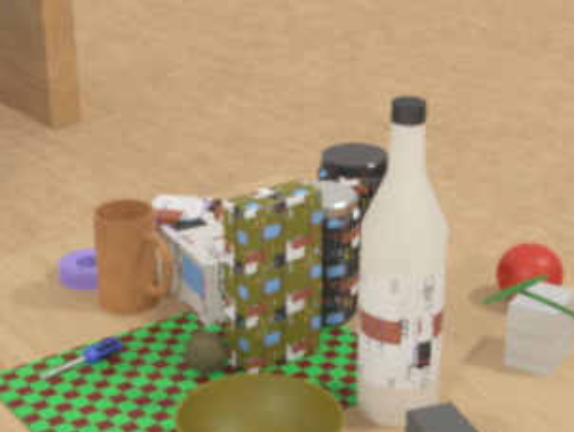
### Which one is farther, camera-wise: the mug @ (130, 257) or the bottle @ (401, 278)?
the mug

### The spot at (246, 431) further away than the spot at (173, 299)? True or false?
false

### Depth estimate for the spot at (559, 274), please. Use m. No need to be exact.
1.4 m

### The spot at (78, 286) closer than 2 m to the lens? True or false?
true

